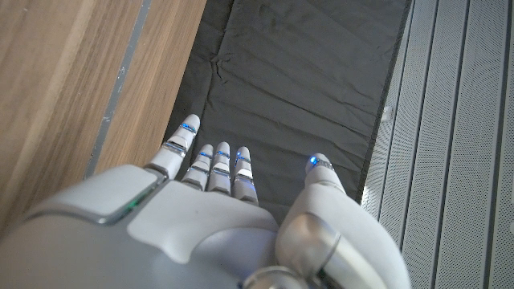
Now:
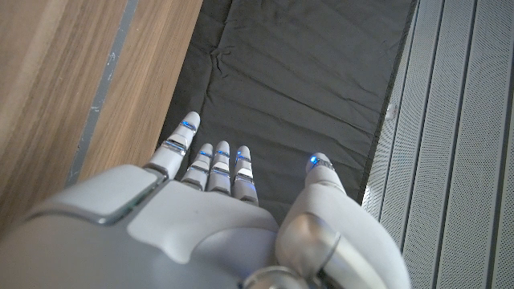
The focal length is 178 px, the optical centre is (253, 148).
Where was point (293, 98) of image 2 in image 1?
[291, 102]
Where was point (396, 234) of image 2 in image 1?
[394, 234]
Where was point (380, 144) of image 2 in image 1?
[377, 145]
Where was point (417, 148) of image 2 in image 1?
[413, 149]
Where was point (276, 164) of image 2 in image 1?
[275, 167]
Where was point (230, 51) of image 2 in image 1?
[229, 58]
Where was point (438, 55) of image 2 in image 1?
[432, 58]
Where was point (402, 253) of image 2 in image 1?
[402, 252]
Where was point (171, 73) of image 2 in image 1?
[173, 81]
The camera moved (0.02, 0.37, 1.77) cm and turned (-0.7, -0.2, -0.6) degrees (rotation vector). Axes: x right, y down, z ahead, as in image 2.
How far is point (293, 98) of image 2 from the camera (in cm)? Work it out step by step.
In image 1: (291, 102)
Lens distortion: small
Without the rotation = (291, 102) rotated by (0.7, 0.2, 0.6) degrees = (292, 100)
Parallax in y = 100 - 98 = 2 px, too small to triangulate
Depth by eye ≈ 69.6 cm
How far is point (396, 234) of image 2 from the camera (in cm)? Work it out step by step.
In image 1: (394, 234)
Lens distortion: small, but non-square pixels can throw off triangulation
Depth by eye ≈ 126.0 cm
